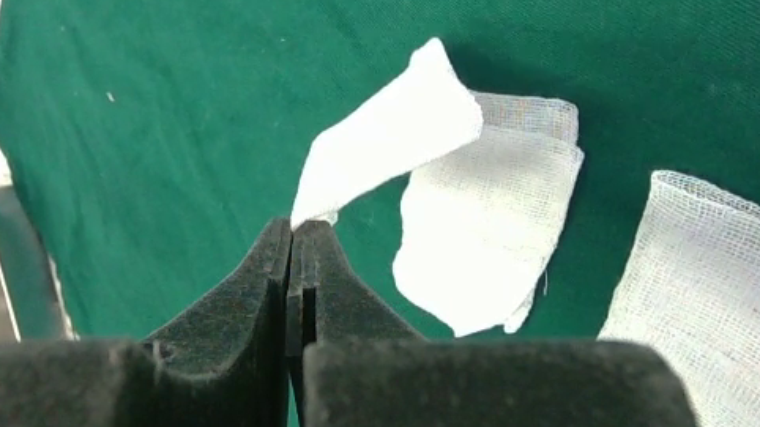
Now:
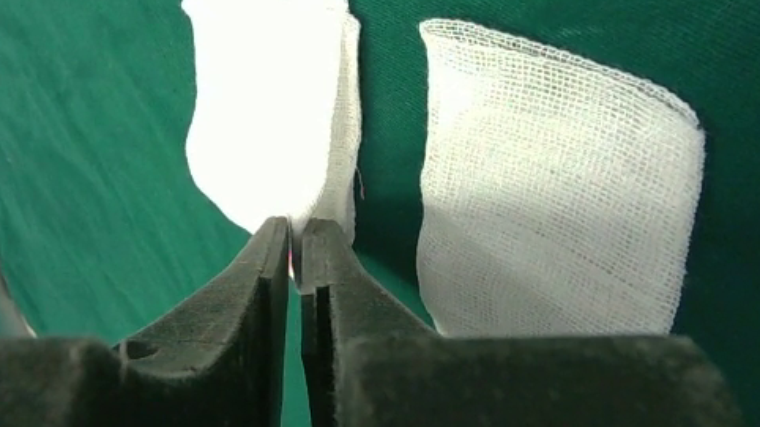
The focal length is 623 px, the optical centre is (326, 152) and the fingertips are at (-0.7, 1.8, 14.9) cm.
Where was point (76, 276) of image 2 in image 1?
[154, 295]
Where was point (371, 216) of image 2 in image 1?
[549, 309]
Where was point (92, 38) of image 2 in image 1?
[259, 96]
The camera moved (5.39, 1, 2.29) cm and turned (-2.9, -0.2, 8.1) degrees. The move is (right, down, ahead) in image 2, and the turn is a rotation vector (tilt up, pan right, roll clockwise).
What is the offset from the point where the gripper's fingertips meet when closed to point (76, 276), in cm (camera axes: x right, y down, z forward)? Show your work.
Same point in image 1: (154, 295)
Lens distortion: small
With the camera's turn undone = (154, 295) rotated by (2.9, 0.2, -8.1) degrees = (178, 284)
Shift in x = 178 - 76 = 102 px
Pixels from centre = 178 - 326 = -148 px
Depth = (focal length × move right - pixels from centre × move ahead) / shift = (623 × 5.39 - (-148) × 2.29) / 102 = (3357.97 - (-338.92)) / 102 = 3696.89 / 102 = 36.2 cm
Right of the camera ≈ -14.7 cm
Down from the camera ≈ 7.3 cm
From the fingertips = (right, down, depth) - fingertips = (-14.7, 7.3, 36.2) - (-0.7, 1.8, 14.9) = (-14.0, 5.5, 21.3) cm
Between the fingers? no
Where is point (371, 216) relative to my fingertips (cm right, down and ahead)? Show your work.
Same point in image 1: (549, 309)
Lens distortion: small
With the camera's turn undone = (549, 309) rotated by (2.9, 0.2, -8.1) degrees = (567, 243)
Shift in x = 567 - 371 = 196 px
Pixels from centre = 567 - 326 = 241 px
Depth = (focal length × move right - pixels from centre × move ahead) / shift = (623 × 5.39 - 241 × 2.29) / 196 = (3357.97 - 551.89) / 196 = 2806.08 / 196 = 14.3 cm
Right of the camera = (x - centre x) × depth / focal length = (371 - 326) × 14.3 / 623 = 1.0 cm
Down from the camera = (y - centre y) × depth / focal length = (216 - 152) × 14.3 / 623 = 1.5 cm
From the fingertips = (right, down, depth) - fingertips = (1.0, 1.5, 14.3) - (-0.7, 1.8, 14.9) = (1.7, -0.3, -0.6) cm
Between the fingers? yes
